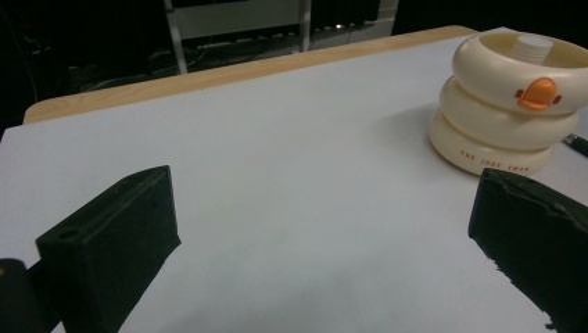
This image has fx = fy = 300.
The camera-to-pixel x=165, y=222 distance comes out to 78 millimeters.
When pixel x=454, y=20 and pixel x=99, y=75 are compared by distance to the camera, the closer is pixel x=454, y=20.
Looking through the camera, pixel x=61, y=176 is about 253 millimeters away.
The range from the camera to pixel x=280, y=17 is 1762 millimeters.
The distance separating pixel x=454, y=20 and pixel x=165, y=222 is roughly 1312 millimeters.
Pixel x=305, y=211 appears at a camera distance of 230 millimeters.
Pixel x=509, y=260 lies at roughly 75 millimeters from the camera.
